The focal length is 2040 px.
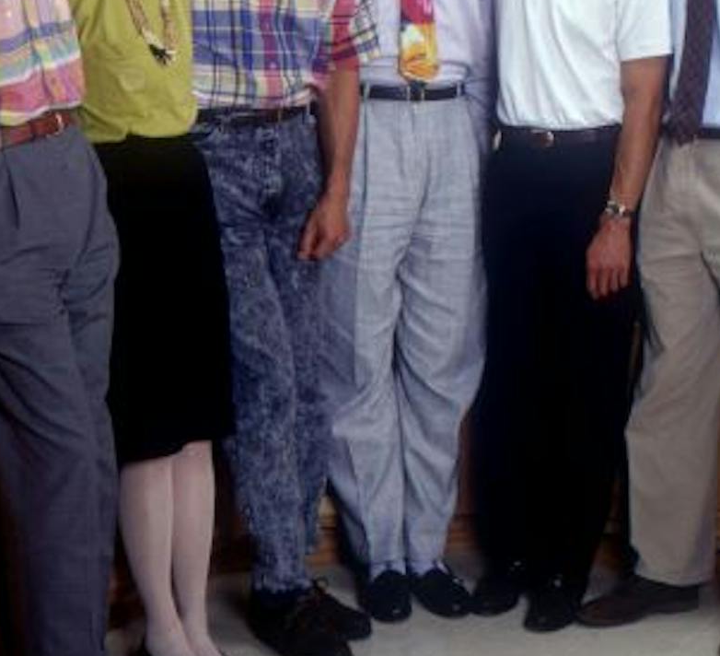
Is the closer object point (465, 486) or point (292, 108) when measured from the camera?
point (292, 108)

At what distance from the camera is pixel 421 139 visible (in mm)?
3694

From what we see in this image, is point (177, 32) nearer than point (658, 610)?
Yes

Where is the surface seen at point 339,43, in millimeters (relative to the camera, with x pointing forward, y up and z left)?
(3574, 499, 36)

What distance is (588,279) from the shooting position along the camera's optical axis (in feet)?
12.0

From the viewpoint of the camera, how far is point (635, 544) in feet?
12.6

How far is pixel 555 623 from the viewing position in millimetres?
3760

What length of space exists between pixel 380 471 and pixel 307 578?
27 cm

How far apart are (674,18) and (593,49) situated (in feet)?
0.50

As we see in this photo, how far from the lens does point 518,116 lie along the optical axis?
368 cm

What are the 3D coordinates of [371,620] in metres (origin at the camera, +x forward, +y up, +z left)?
(3.80, -0.54, -0.02)

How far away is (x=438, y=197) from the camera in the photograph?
3735 mm

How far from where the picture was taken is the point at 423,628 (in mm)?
3777

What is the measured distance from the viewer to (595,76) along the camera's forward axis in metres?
3.61

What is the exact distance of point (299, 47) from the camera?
3.49 m

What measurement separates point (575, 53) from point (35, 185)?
1.07 metres

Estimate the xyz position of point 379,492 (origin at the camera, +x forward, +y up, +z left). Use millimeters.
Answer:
(3846, -309, -37)

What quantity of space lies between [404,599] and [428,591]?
61mm

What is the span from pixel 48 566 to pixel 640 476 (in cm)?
119

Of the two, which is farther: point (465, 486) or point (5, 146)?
point (465, 486)

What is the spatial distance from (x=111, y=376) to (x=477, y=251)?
0.83 metres
